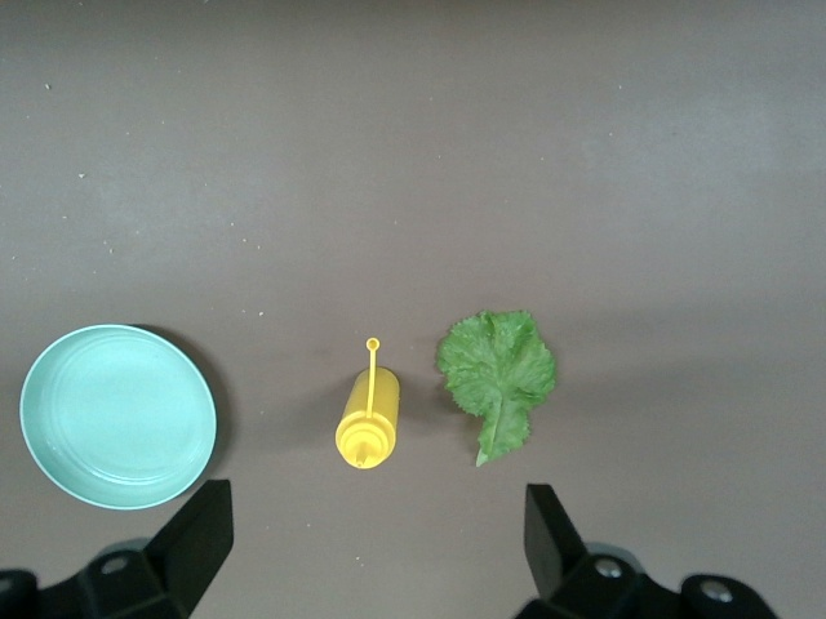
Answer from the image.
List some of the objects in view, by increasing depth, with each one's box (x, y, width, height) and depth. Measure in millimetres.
- yellow plastic bottle: [336, 338, 64, 131], 382 mm
- green leaf: [438, 311, 117, 155], 521 mm
- turquoise plate: [21, 325, 196, 184], 528 mm

